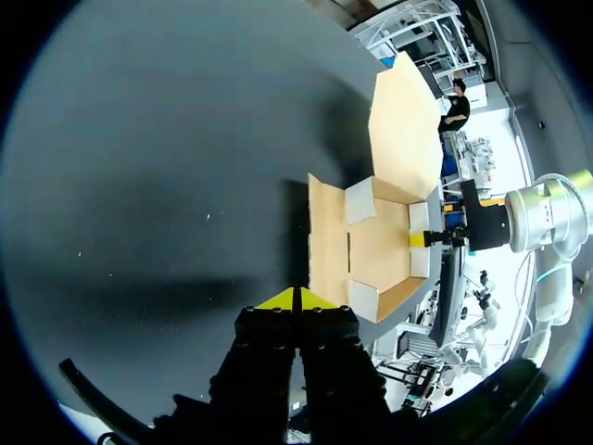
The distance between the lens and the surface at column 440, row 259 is 54.4 cm.
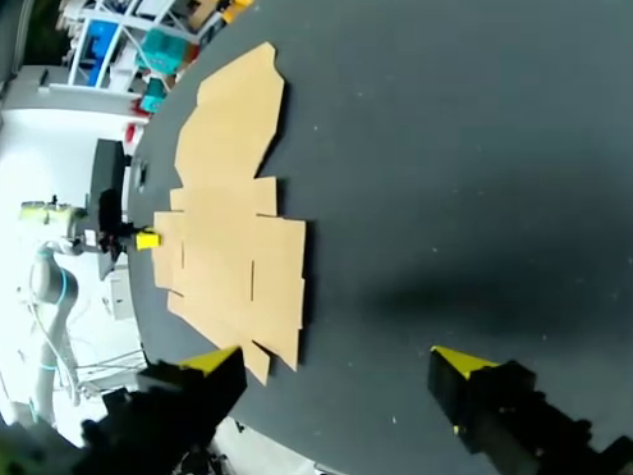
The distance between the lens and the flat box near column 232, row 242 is 30.3 cm.
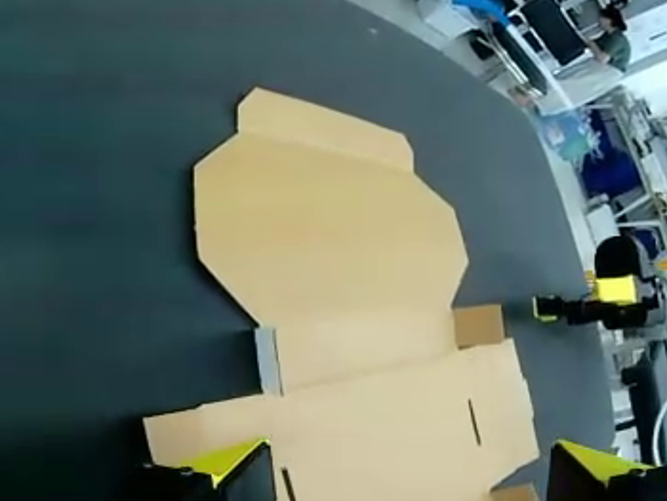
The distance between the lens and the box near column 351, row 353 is 27.1 cm.
